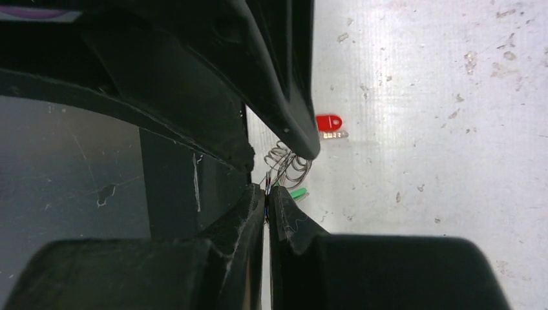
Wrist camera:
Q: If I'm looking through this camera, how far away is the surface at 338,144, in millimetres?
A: Somewhere near 297 millimetres.
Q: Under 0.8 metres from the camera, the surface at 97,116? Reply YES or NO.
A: YES.
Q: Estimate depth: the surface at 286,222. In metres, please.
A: Approximately 0.089 metres.
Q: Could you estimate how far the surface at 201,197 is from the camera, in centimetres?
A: The camera is 33.5 centimetres from the surface at 201,197.
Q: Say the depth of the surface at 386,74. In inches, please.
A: About 11.1 inches.
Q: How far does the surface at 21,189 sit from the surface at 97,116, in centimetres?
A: The distance is about 16.8 centimetres.
